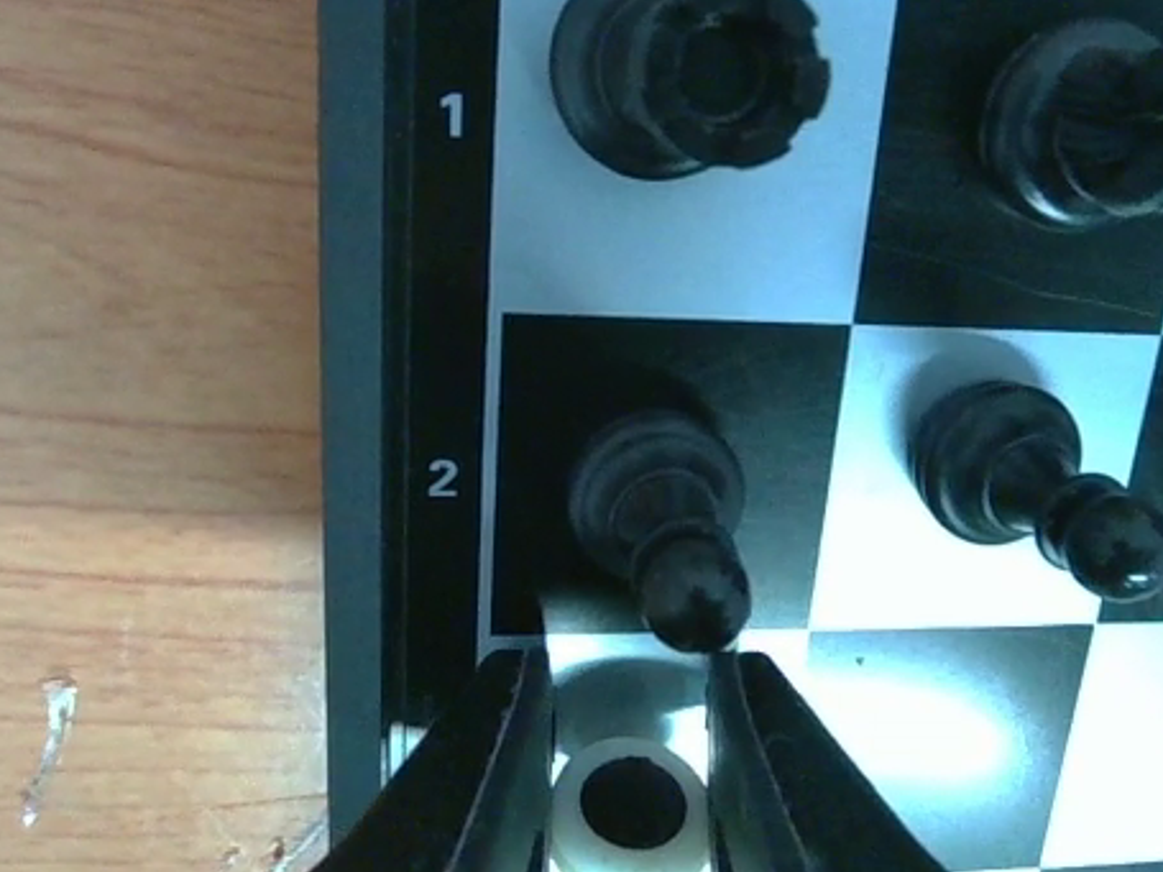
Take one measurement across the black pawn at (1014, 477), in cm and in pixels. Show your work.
Actual size ≈ 2.4 cm
Edge pixels: (943, 399), (1125, 600)
Apparent size = √((1125 − 943)² + (600 − 399)²) = 271 px
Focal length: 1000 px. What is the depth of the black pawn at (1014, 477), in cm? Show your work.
Distance = focal length × actual size / apparent size = 1000 × 2.4 / 271 = 8.9 cm
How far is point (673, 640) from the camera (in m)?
0.073
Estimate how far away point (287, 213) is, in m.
0.096
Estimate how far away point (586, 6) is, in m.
0.074
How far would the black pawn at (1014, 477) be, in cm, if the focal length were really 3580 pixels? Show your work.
Distance = focal length × actual size / apparent size = 3580 × 2.4 / 271 = 31.7 cm
